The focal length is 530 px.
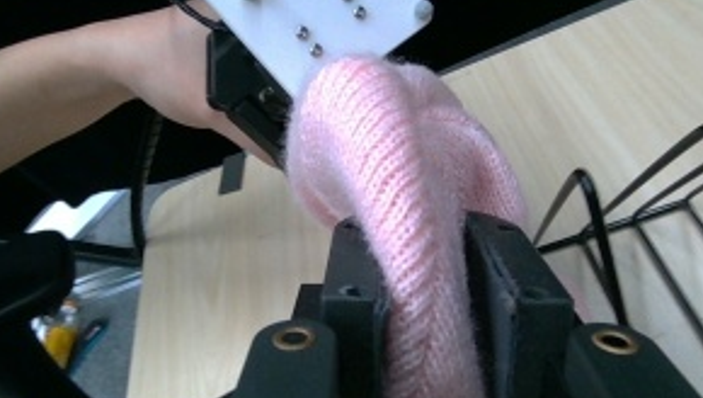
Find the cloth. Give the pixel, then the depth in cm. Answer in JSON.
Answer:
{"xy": [403, 168], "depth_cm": 9.0}

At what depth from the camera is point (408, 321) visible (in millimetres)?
81

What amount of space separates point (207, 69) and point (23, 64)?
13.7 cm

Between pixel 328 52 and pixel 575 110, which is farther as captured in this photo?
pixel 575 110

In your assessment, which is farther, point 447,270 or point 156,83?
point 156,83

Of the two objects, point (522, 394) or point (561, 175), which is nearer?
point (522, 394)

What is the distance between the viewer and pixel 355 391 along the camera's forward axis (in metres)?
0.078

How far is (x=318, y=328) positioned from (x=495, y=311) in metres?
0.028

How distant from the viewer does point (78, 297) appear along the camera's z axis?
57.61 inches

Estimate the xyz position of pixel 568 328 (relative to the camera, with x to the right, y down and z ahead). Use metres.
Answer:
(0.031, 0.019, 0.073)

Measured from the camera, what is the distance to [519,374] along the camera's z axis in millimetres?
76

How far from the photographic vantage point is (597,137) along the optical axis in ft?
1.170

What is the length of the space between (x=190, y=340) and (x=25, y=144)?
0.543 ft

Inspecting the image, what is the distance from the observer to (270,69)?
17.9cm

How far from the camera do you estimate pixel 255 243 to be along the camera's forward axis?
409 millimetres

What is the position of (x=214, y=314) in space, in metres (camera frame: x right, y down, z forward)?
(-0.099, 0.083, 0.382)

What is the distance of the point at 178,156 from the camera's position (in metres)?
1.292

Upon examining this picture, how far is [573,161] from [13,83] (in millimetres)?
344
